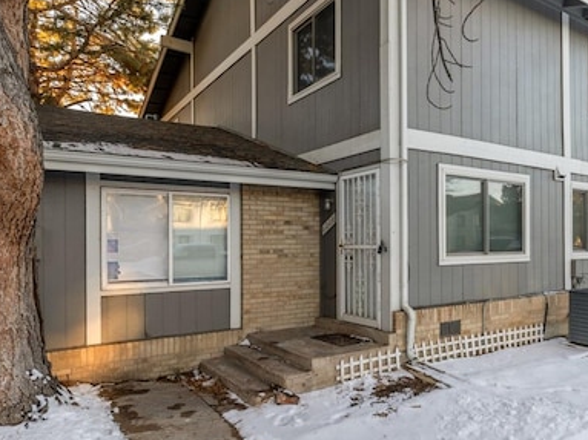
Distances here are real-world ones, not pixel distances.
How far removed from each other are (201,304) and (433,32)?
4655mm

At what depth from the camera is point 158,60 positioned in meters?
13.2

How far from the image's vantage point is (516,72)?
714cm

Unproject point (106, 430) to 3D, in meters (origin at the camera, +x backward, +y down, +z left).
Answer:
(-4.37, 1.81, 1.62)

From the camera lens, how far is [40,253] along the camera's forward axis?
17.9ft

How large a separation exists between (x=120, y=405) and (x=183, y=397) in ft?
2.08

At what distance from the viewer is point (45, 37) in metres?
12.2

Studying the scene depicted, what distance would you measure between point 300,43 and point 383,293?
4282 millimetres

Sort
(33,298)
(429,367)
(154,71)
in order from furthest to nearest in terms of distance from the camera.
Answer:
(154,71) > (429,367) > (33,298)

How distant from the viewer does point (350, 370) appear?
217 inches

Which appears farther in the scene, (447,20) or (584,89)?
(584,89)

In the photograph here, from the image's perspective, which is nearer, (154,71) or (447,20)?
(447,20)

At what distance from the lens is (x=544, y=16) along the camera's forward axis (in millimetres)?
7461

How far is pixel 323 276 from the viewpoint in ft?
23.6

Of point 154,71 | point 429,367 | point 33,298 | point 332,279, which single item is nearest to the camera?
point 33,298

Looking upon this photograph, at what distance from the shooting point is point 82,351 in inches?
222

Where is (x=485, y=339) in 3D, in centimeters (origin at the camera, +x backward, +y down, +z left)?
(-660, 162, -262)

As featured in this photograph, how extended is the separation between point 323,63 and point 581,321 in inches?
210

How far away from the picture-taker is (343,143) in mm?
6625

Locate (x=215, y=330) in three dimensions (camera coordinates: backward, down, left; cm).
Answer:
(-649, 144, 102)

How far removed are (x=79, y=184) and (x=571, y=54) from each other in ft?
25.9

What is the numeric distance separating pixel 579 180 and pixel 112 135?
753 cm
